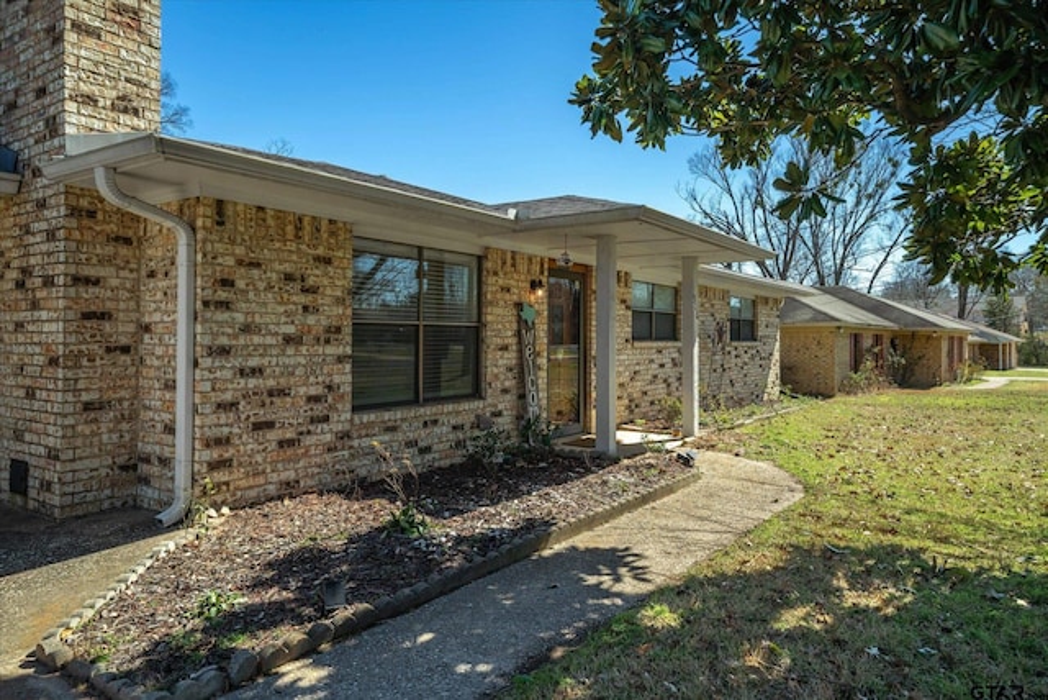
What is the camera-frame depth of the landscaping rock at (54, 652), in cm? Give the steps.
Opposite edges: (35, 654), (73, 654)
True size parallel to the image plane ≈ 19.1 cm
Apparent size = 73 − 35 = 38 px
Focal length ≈ 630 px
Depth = focal length × true size ÷ apparent size = 630 × 19.1 ÷ 38 = 316.7 cm
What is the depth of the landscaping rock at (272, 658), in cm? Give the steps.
Opposite edges: (272, 642), (272, 670)
True size parallel to the image plane ≈ 14.0 cm
Apparent size = 670 − 642 = 28 px
Depth = focal length × true size ÷ apparent size = 630 × 14.0 ÷ 28 = 315.0 cm
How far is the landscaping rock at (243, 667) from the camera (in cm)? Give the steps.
Opposite edges: (240, 649), (240, 684)
True size parallel to the image plane ≈ 16.8 cm
Apparent size = 684 − 649 = 35 px
Depth = focal length × true size ÷ apparent size = 630 × 16.8 ÷ 35 = 302.4 cm
